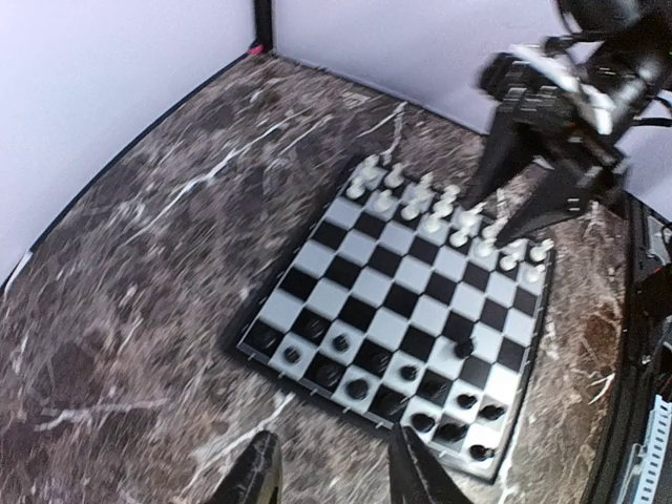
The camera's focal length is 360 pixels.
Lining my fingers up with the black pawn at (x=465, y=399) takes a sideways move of 121 millimetres right.
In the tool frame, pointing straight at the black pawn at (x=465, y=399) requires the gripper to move down.
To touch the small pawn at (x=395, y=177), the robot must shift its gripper 75 millimetres right, 1 millimetre up and 346 millimetres forward.
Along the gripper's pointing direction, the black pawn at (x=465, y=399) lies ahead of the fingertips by 150 millimetres.
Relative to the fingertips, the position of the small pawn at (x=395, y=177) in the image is higher.
